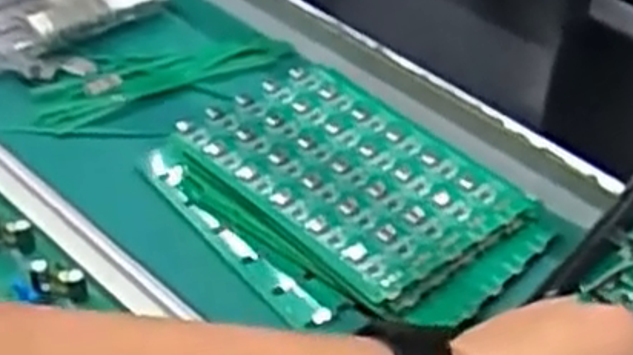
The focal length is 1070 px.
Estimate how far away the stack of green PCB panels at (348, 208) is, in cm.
56.4
